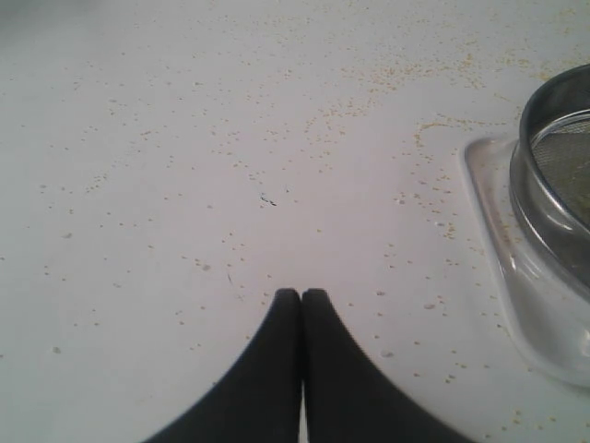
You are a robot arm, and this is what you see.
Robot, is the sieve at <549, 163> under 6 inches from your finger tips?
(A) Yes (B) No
B
